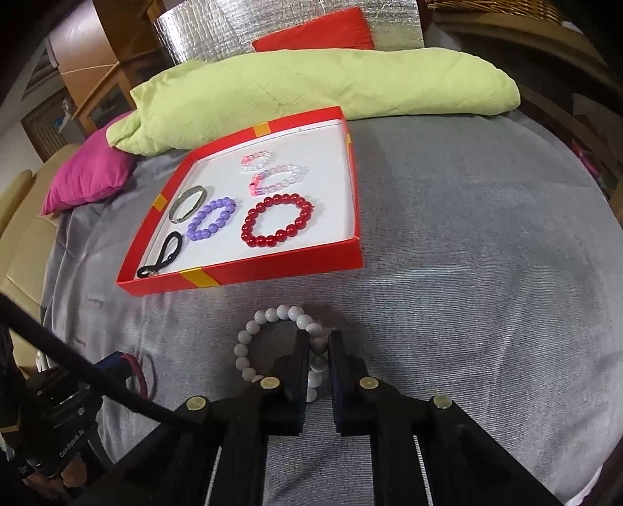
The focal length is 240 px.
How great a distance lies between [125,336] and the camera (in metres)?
0.195

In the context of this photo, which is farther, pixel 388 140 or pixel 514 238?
pixel 388 140

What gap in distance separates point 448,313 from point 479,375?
0.148 feet

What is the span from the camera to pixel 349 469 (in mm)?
101

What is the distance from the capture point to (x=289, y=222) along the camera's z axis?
20.1cm

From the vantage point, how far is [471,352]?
0.381 feet

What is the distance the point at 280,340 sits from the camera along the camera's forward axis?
5.97 inches

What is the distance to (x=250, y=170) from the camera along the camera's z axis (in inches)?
10.92

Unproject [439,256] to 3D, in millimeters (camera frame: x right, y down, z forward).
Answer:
(90, -13, 157)

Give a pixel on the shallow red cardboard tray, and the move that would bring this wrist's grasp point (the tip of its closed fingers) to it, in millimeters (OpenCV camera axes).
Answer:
[272,268], offset (-32, -41, 38)

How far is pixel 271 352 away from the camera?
0.149 m

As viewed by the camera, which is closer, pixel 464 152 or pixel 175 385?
pixel 175 385

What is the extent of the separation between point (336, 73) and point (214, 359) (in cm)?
39.1

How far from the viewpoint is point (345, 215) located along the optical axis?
0.629ft

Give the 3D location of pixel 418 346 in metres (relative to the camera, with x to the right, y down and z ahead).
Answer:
(0.061, 0.043, 0.128)

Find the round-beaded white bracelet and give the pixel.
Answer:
[272, 338]

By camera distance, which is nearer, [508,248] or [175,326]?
[508,248]

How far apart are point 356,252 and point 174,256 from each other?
0.633 ft

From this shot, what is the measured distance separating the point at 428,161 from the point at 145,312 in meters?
0.345
